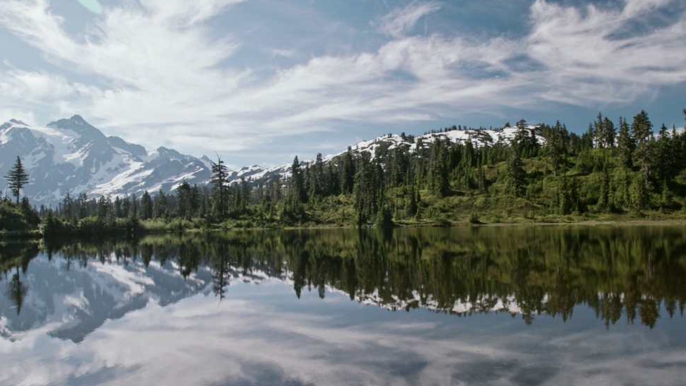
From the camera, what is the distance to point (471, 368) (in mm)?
9438

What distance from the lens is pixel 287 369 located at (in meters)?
9.99

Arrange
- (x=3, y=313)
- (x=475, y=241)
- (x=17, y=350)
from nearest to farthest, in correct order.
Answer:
(x=17, y=350)
(x=3, y=313)
(x=475, y=241)

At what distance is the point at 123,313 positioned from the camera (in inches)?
678

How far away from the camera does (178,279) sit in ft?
85.8

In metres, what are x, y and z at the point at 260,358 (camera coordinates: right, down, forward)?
(-2.17, 4.39, 10.87)

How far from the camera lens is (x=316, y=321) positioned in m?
14.7

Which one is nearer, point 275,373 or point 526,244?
point 275,373

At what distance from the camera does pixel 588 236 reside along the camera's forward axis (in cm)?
5086

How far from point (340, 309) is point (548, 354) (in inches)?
313

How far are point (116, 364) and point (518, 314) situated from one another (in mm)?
12346

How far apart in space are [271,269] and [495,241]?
1129 inches

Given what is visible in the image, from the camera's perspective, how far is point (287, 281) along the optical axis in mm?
24139

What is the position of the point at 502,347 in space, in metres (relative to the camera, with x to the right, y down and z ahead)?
(4.15, 4.02, 10.78)

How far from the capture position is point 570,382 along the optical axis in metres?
8.58

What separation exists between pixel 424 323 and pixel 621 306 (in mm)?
7070

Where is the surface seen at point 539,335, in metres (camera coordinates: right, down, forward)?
(5.57, 4.04, 11.77)

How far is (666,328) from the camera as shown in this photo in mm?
11919

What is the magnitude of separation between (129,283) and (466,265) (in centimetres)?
2075

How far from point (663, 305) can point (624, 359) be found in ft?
21.0

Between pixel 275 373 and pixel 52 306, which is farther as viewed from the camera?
pixel 52 306

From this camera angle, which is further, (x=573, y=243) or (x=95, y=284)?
(x=573, y=243)

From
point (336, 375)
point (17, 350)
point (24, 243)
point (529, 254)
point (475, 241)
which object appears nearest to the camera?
point (336, 375)
